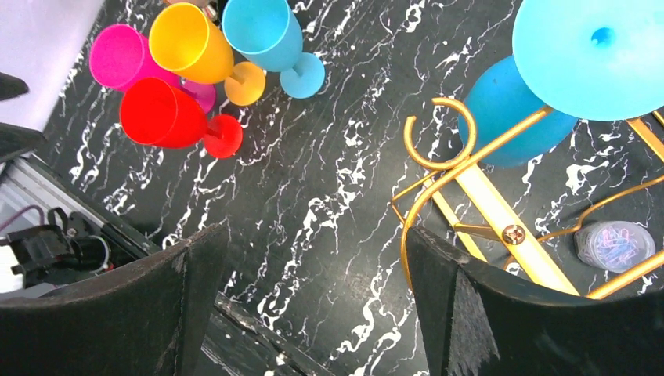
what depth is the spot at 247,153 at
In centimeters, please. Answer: 55.7 cm
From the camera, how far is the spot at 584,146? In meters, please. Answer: 0.439 m
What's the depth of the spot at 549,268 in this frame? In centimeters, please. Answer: 15.0 cm
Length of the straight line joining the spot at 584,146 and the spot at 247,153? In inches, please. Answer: 19.1 in
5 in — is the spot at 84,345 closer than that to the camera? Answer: Yep
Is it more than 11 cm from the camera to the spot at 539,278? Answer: Yep
